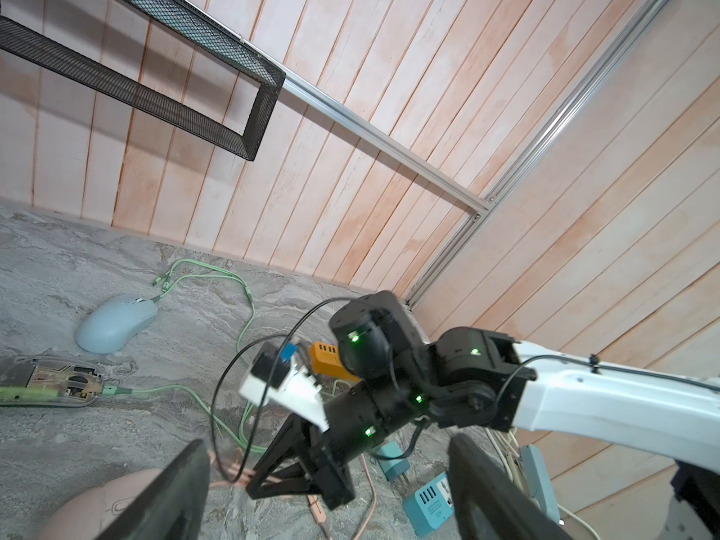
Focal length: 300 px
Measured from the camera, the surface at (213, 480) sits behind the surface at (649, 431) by 8 cm.
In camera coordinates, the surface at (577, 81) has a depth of 82 cm.
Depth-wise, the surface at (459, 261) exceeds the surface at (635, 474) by 36 cm.
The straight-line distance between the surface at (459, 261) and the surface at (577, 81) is 50 cm.
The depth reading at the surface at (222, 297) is 56 cm.
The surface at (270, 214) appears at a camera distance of 69 cm.
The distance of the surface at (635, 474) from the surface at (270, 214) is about 90 cm.
